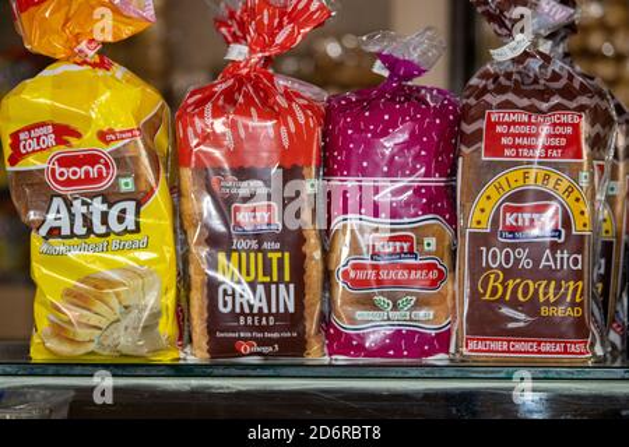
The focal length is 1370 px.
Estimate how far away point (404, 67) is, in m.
1.167
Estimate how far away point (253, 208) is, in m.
1.140
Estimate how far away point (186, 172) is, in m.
1.151
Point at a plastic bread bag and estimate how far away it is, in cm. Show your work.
Pixel: (392, 207)
Edge pixels: (386, 358), (400, 37)
Size in the image = sqrt((400 - 386)**2 + (358 - 37)**2) = 321 px
Actual size ~ 27.0 cm
Depth = focal length * actual size / size in the image = 1370 * 27.0 / 321 = 115.2 cm
